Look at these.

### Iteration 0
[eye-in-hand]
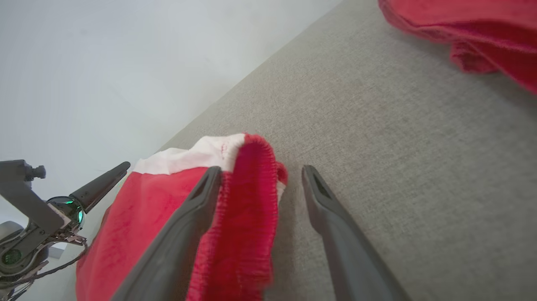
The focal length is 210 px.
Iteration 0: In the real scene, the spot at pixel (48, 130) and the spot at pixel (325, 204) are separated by 0.770 meters, point to point.
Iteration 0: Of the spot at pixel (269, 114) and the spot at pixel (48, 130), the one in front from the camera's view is the spot at pixel (269, 114).

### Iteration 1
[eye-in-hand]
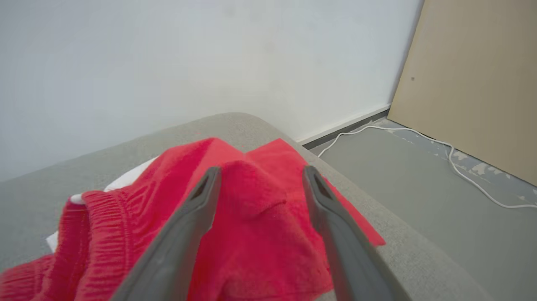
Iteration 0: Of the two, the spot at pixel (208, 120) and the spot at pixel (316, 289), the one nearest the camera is the spot at pixel (316, 289).

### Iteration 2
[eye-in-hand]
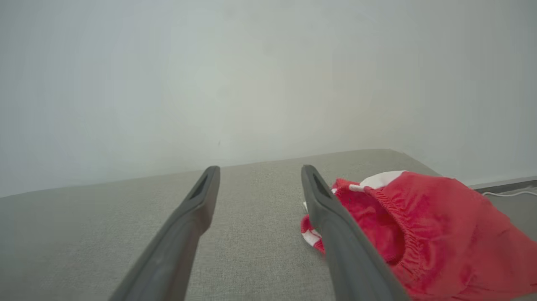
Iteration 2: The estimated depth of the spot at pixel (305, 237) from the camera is 0.226 meters.

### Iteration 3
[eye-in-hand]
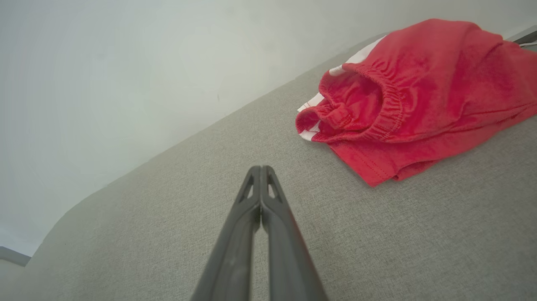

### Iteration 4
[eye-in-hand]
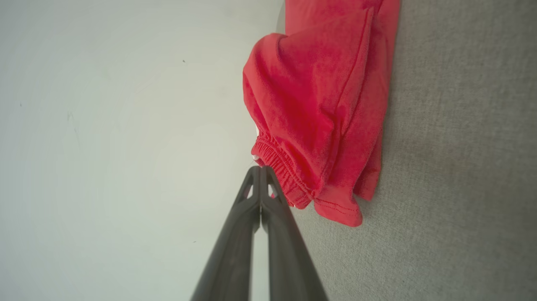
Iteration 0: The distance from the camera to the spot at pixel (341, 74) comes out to 0.157 meters.
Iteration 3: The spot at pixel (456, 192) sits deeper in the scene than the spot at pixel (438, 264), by 0.021 meters.
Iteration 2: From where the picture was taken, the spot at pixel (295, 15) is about 0.453 meters away.
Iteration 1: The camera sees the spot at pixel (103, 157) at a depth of 0.248 meters.
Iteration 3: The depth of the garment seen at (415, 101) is 0.143 meters.
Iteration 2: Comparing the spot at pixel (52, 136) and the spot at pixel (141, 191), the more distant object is the spot at pixel (52, 136).
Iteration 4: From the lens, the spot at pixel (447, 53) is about 0.152 meters away.
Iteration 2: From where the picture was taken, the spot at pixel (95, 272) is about 0.226 meters away.
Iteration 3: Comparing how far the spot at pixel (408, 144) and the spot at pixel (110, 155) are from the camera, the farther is the spot at pixel (110, 155).
